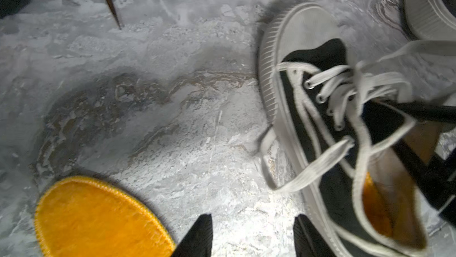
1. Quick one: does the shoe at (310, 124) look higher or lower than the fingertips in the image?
higher
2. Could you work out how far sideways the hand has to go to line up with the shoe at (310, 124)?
right 0.051 m
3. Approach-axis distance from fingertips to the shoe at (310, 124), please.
0.088 m
